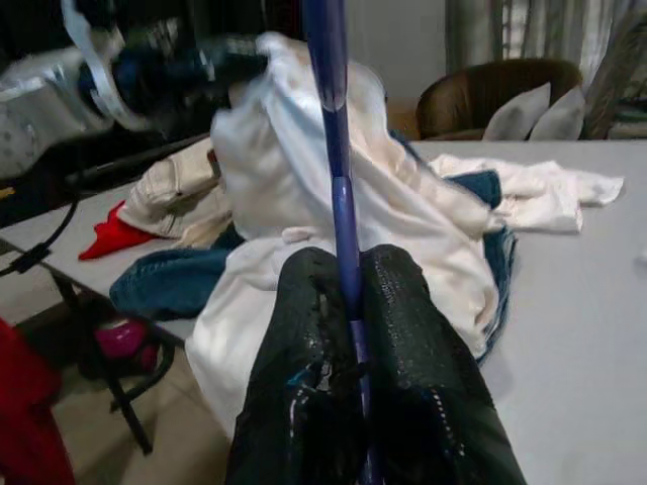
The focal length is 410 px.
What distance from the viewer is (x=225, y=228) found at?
0.513 metres

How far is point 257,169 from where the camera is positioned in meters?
0.330

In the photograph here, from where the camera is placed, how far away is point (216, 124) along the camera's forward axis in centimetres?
31.3

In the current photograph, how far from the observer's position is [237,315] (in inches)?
13.69

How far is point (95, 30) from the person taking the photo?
27.1cm

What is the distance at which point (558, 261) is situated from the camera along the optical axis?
0.394m

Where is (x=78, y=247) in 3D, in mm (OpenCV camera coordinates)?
(-408, 4, 681)

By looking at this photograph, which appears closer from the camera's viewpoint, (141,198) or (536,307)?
(536,307)

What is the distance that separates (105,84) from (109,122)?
1.79 inches

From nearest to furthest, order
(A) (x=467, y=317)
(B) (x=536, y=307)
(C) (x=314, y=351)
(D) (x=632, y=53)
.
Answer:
(C) (x=314, y=351), (A) (x=467, y=317), (B) (x=536, y=307), (D) (x=632, y=53)

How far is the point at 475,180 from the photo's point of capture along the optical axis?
45.0 cm

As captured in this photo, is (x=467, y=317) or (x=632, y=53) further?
(x=632, y=53)

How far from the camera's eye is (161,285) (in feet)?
1.254

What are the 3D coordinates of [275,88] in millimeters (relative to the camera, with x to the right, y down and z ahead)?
(-33, -109, 285)

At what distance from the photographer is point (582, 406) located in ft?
0.820

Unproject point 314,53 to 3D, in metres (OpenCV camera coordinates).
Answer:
(-0.002, -0.036, 0.077)

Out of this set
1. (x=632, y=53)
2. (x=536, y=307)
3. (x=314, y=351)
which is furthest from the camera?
(x=632, y=53)

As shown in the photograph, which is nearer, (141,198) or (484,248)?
(484,248)

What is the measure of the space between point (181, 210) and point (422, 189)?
424 millimetres

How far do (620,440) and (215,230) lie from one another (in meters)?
0.446

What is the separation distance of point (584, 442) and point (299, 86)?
0.920 ft

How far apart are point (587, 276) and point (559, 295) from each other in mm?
43

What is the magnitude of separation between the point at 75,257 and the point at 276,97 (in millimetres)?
523
